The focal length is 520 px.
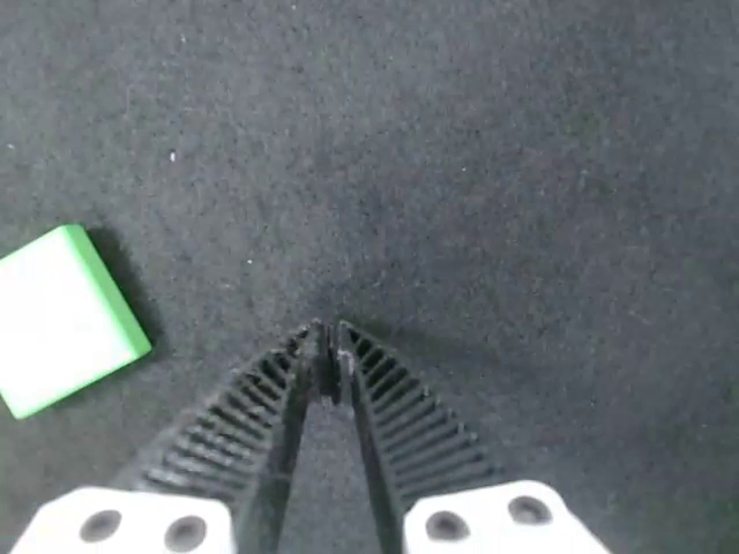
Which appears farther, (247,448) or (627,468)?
(627,468)

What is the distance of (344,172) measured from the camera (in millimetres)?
125

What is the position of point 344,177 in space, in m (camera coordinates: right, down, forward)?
(-0.004, -0.022, 0.125)

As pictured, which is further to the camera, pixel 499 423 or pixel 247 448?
pixel 499 423

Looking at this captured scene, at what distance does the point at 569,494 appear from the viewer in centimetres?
12.9

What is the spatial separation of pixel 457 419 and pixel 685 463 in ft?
0.234

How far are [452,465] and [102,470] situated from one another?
3.94 inches

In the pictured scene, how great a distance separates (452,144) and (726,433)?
0.311ft

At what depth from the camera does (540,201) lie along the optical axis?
12.3 centimetres

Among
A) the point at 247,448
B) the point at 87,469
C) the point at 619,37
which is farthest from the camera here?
the point at 87,469

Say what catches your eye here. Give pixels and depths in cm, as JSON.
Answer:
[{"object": "green square", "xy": [64, 317], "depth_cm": 12.3}]

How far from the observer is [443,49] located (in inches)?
4.76

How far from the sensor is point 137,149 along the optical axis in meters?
0.128

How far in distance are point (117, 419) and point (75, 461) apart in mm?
17

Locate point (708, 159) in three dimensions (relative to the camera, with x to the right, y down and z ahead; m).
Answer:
(0.078, -0.025, 0.119)

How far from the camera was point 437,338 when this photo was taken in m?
0.127

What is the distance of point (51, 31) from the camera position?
12.7cm

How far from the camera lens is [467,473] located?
0.273ft
